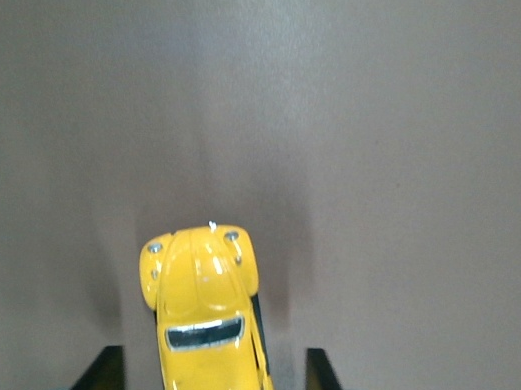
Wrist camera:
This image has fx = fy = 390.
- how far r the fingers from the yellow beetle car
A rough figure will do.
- About 4cm
